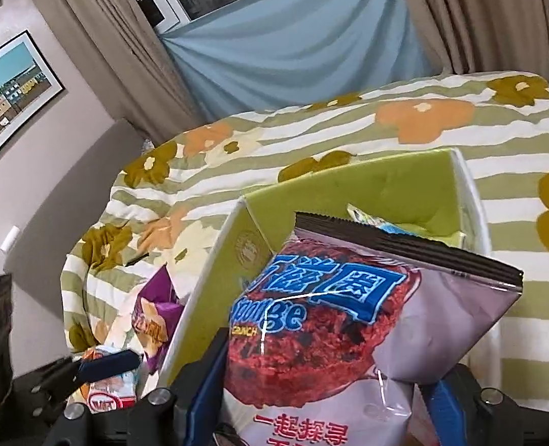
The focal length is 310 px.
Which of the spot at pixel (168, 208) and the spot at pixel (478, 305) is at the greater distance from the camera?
Looks like the spot at pixel (168, 208).
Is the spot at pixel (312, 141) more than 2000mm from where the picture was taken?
Nope
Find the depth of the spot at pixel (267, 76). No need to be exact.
1519mm or so.
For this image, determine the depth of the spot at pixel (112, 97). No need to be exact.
About 1576mm.
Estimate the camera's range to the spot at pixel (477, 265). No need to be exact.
76mm, roughly.
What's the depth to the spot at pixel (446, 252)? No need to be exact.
About 85mm.
